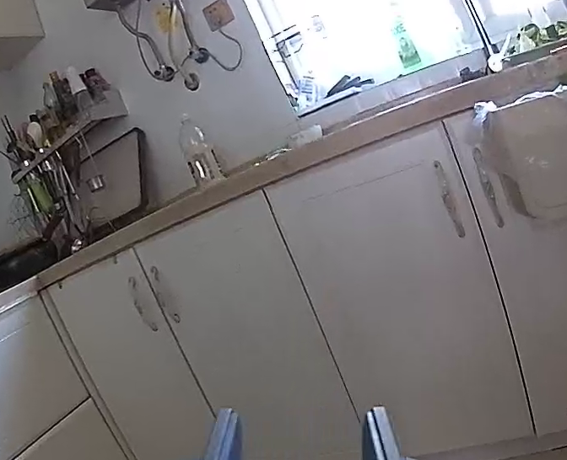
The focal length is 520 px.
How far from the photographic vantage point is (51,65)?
1.81 m

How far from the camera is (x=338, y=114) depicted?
4.971ft

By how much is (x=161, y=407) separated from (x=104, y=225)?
0.70 m

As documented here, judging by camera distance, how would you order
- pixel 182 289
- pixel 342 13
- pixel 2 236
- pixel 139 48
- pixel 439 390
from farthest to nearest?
pixel 2 236 → pixel 139 48 → pixel 342 13 → pixel 182 289 → pixel 439 390

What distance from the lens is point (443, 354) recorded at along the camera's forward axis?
0.98 meters

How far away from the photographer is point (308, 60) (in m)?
1.57

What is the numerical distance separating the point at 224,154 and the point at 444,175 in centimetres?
89.6

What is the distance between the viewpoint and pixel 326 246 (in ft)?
3.35

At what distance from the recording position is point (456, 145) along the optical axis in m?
0.87

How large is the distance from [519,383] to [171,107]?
1.34m

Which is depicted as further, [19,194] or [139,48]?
[19,194]

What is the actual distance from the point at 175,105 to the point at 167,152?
0.531ft

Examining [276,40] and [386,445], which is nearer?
[386,445]

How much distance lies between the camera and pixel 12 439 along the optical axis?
1112 millimetres

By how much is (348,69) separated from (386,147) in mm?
687

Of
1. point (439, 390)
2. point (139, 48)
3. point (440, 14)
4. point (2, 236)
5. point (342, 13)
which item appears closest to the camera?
point (439, 390)

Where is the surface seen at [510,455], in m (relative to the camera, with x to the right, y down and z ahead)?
(0.501, 0.486, 0.986)

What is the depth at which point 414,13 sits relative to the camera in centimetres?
139.3

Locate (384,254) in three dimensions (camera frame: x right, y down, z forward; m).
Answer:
(0.192, 0.046, 0.978)

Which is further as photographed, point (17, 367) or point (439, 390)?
point (17, 367)

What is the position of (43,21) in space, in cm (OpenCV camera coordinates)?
(-95.1, -86.0, 180.2)

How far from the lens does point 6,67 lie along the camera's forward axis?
186.3 centimetres

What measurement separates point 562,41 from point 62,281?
4.324 ft
